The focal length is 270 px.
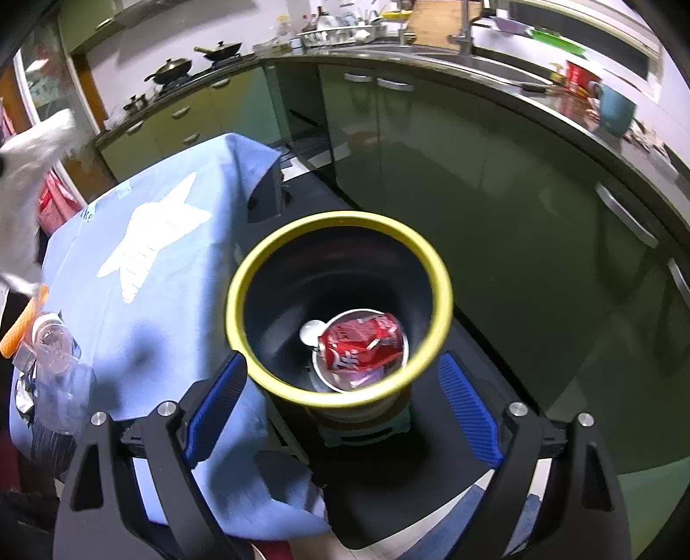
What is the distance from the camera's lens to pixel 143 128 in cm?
120.5

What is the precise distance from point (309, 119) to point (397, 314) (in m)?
1.290

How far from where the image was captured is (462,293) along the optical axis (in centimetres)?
86.2

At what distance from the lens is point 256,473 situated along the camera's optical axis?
0.199 metres

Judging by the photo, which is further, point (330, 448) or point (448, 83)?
point (330, 448)

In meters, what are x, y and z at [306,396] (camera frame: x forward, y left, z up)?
(0.206, 0.032, -0.096)

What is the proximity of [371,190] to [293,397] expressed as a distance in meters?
1.016

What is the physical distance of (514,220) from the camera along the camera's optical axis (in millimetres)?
516

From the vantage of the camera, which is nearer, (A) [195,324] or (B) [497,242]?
(A) [195,324]

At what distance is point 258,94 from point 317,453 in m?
2.101

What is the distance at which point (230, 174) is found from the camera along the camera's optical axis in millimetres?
367

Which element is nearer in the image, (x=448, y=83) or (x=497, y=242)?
(x=448, y=83)

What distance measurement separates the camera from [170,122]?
130.4cm

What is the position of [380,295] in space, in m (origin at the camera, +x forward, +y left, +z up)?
(0.390, -0.052, -0.023)

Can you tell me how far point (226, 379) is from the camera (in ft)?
0.282

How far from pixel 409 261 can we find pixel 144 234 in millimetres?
377

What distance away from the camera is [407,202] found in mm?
894
